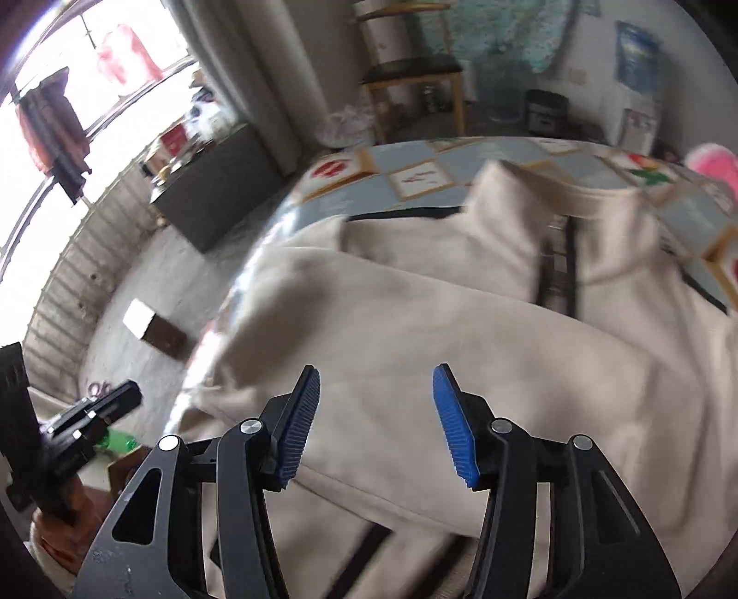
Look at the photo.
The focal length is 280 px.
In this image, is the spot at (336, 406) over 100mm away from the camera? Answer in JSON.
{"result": true}
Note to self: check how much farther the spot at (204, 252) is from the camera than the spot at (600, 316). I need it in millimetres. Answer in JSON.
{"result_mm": 1016}
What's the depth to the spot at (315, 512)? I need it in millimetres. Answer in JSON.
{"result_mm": 161}
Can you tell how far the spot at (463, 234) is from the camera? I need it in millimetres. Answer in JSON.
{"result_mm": 245}
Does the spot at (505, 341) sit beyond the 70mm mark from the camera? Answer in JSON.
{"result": true}
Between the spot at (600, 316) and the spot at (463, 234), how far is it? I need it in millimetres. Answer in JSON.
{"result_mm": 141}
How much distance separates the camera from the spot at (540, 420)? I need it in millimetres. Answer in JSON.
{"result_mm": 151}
